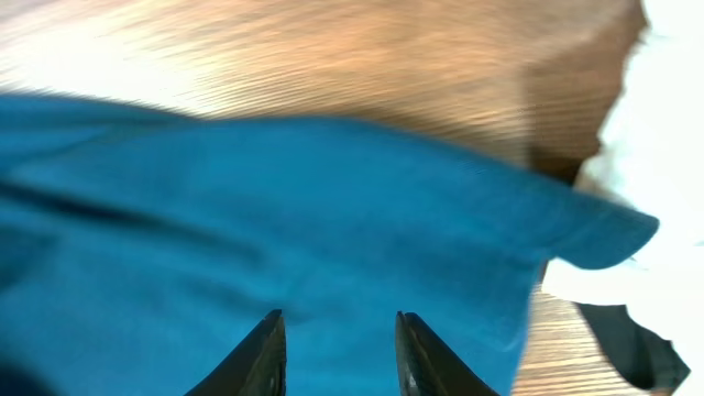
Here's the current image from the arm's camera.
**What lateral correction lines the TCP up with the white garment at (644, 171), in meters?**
0.141 meters to the right

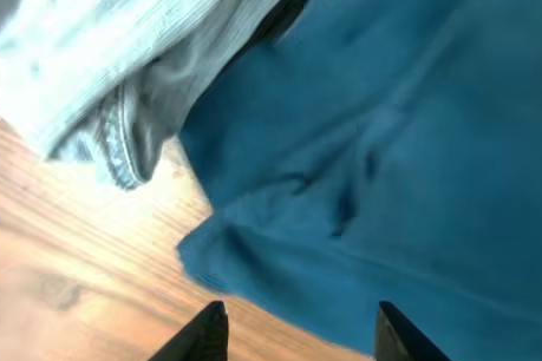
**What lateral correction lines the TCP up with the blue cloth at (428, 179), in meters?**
0.073 meters to the right

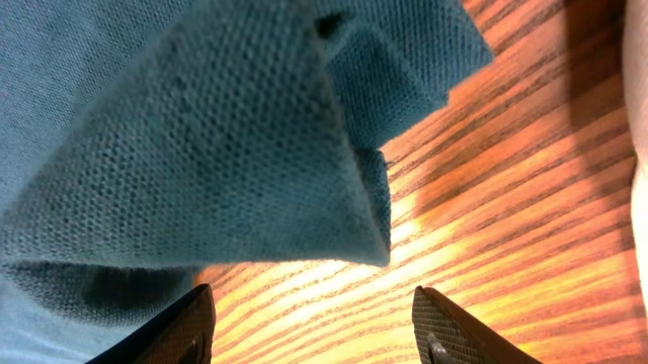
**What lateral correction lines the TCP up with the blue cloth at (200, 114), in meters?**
0.021 meters to the left

